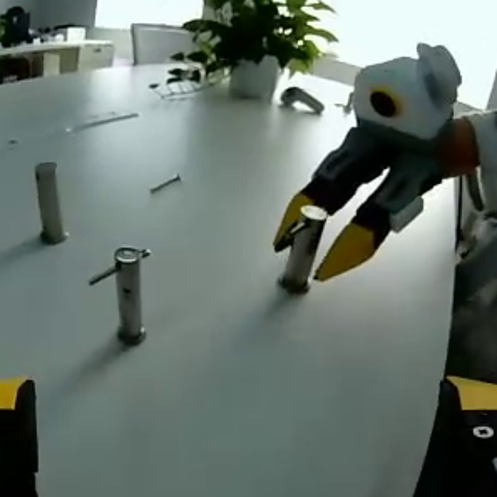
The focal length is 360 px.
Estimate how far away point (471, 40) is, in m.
1.69
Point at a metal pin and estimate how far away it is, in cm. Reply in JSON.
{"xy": [308, 230], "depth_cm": 24.8}
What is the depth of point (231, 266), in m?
0.28
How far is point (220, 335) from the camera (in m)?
0.22
